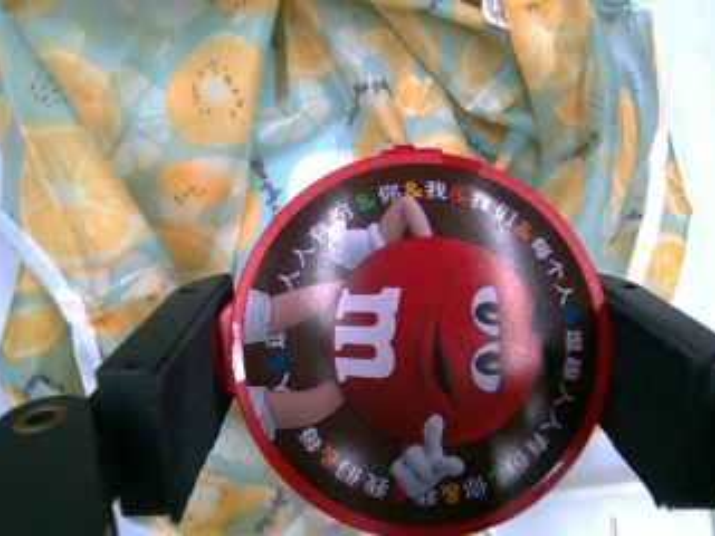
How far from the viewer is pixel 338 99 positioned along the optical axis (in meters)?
0.221

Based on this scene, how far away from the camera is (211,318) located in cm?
8.4

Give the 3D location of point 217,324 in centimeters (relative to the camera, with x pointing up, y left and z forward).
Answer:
(-1.0, 2.5, 8.6)

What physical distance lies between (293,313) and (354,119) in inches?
6.40

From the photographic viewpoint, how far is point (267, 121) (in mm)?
205

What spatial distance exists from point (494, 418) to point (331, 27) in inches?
7.34

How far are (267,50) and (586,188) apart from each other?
0.135 metres

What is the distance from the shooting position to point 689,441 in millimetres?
67

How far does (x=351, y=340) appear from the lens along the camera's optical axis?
0.262 feet

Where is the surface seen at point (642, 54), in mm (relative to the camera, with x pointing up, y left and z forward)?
(92, -123, 207)

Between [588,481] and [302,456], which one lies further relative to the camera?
[588,481]

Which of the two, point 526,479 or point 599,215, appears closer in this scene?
point 526,479

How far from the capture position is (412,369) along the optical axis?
8.0 cm

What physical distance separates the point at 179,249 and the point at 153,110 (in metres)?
0.058

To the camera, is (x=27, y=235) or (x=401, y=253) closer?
(x=401, y=253)

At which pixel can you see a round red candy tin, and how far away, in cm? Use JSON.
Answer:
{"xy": [421, 345], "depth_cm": 8.0}

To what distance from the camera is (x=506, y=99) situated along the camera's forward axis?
0.223 m

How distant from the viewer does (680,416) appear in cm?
6.8
